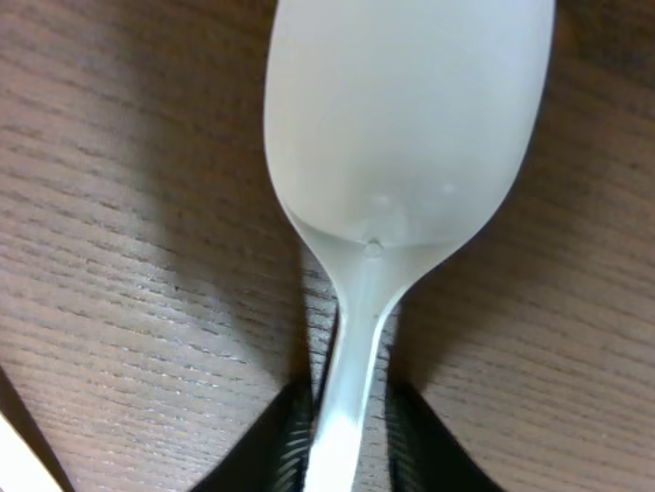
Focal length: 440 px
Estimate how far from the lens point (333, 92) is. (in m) 0.060
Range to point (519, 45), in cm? 5.7
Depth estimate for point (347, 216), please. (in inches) 2.7
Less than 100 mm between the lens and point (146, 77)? yep
